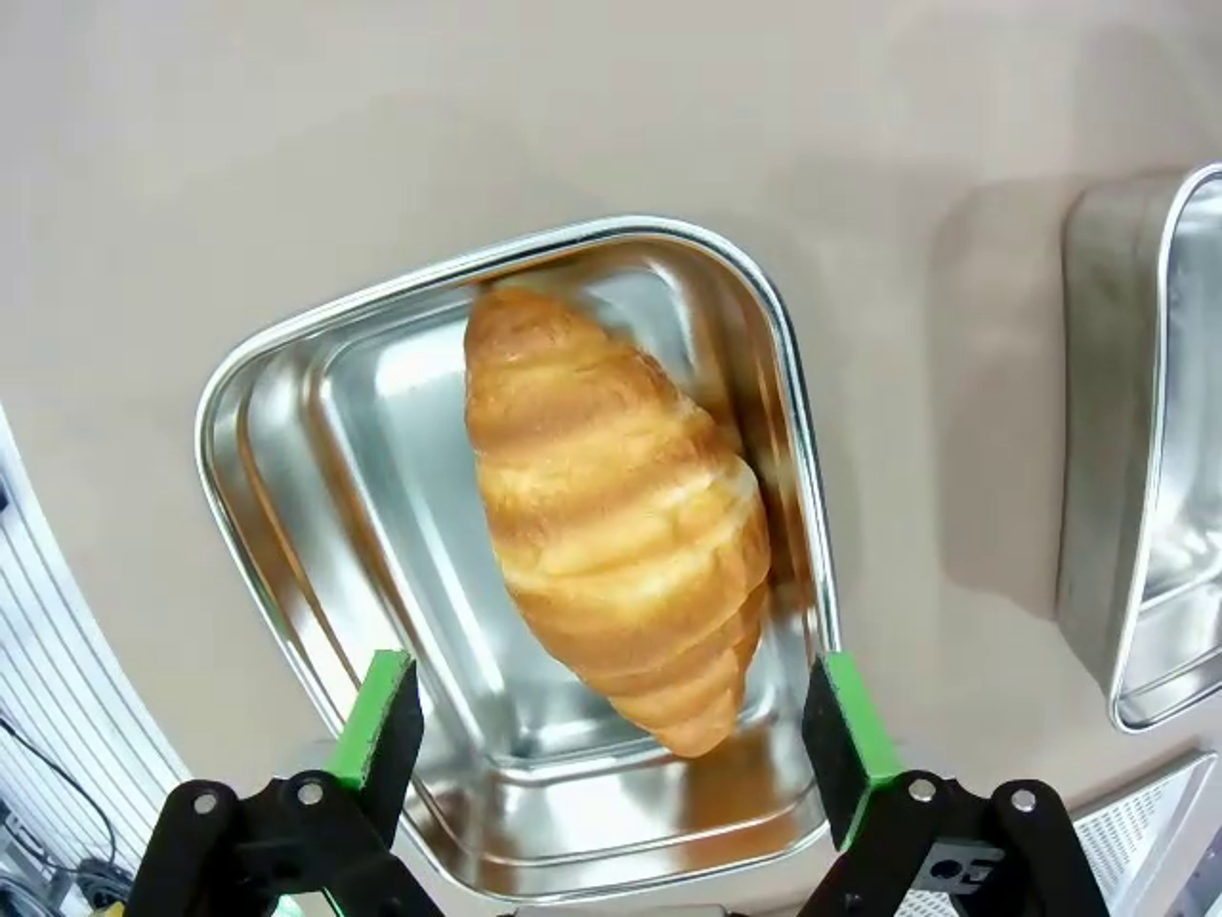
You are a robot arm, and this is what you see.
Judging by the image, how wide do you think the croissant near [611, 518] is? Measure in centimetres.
6.7cm
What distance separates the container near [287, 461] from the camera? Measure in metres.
0.161m
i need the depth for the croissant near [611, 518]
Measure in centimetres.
15.3cm
